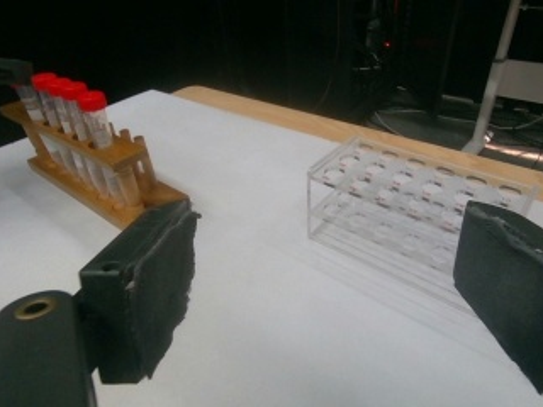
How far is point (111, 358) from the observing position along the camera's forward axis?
2.75 inches

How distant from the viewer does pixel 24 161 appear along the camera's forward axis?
50.7 cm

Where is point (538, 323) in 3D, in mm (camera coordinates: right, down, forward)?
(51, 23, 68)

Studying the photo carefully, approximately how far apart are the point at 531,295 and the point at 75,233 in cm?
39.4

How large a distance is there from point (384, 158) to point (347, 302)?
0.411ft

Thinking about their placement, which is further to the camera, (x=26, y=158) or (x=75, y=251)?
(x=26, y=158)

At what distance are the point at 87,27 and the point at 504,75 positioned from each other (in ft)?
5.027

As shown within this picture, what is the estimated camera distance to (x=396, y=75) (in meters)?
2.081

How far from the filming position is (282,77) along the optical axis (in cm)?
163.2

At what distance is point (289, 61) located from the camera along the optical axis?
157.3 cm

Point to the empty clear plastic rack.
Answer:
(423, 204)

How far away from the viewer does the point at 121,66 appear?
1280mm

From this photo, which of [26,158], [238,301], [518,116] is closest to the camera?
[238,301]

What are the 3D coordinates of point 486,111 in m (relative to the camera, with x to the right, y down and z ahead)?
(0.912, -0.393, 1.517)

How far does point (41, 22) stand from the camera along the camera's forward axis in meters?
1.015

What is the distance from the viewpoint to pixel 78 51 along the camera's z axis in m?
1.129

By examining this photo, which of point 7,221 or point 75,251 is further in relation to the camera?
point 7,221

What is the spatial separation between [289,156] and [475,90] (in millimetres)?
1989
